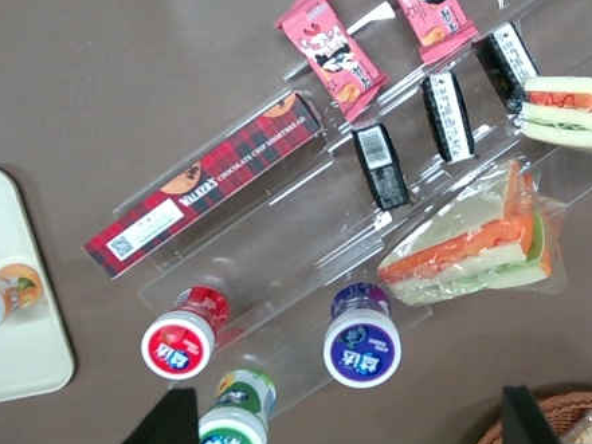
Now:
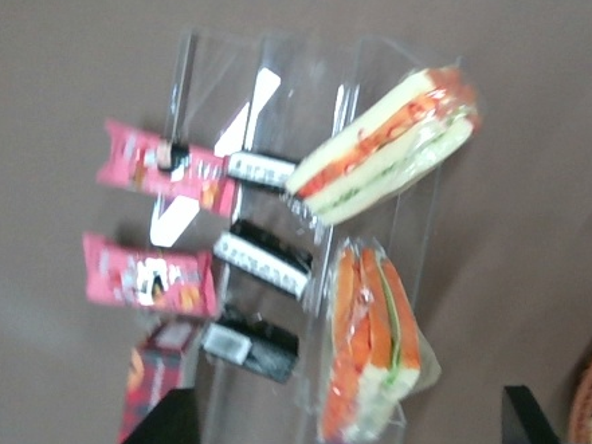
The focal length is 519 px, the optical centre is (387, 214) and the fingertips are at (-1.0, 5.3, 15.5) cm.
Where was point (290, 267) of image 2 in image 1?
[465, 137]
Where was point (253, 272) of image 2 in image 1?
[438, 116]
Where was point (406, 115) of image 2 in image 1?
out of view
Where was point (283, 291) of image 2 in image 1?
[442, 149]
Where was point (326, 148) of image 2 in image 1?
[591, 81]
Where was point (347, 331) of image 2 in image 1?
[515, 209]
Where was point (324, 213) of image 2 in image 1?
[532, 124]
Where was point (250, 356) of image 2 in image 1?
[379, 170]
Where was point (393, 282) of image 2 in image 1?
[539, 211]
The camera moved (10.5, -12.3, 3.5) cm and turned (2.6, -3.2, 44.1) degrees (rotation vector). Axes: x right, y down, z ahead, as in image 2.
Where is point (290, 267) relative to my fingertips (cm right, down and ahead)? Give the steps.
In image 1: (465, 137)
Lens distortion: small
Without the rotation = (465, 137) rotated by (-2.6, 3.2, -44.1) degrees = (424, 115)
Parallax in y = 115 − 267 = -152 px
Pixels from centre = 115 − 214 = -99 px
Depth = (focal length × move down − pixels from centre × move ahead) ÷ parallax = (519 × (-12.3) − (-99) × 3.5) ÷ (-152) = (-6383.7 − (-346.5)) ÷ (-152) = -6037.2 ÷ (-152) = 39.7 cm
Right of the camera = (x − centre x) × depth ÷ focal length = (290 − 387) × 39.7 ÷ 519 = -7.4 cm
Down from the camera = (y − centre y) × depth ÷ focal length = (267 − 214) × 39.7 ÷ 519 = 4.1 cm
Offset = (right, down, depth) − fingertips = (-7.4, 4.1, 39.7) − (-1.0, 5.3, 15.5) = (-6.4, -1.2, 24.2) cm
Between the fingers? no
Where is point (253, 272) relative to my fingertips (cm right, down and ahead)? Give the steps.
In image 1: (438, 116)
Lens distortion: small
Without the rotation = (438, 116) rotated by (-2.6, 3.2, -44.1) degrees = (390, 119)
Parallax in y = 119 − 272 = -153 px
Pixels from centre = 119 − 214 = -95 px
Depth = (focal length × move down − pixels from centre × move ahead) ÷ parallax = (519 × (-12.3) − (-95) × 3.5) ÷ (-153) = (-6383.7 − (-332.5)) ÷ (-153) = -6051.2 ÷ (-153) = 39.6 cm
Right of the camera = (x − centre x) × depth ÷ focal length = (253 − 387) × 39.6 ÷ 519 = -10.2 cm
Down from the camera = (y − centre y) × depth ÷ focal length = (272 − 214) × 39.6 ÷ 519 = 4.4 cm
Offset = (right, down, depth) − fingertips = (-10.2, 4.4, 39.6) − (-1.0, 5.3, 15.5) = (-9.2, -0.9, 24.1) cm
Between the fingers? no
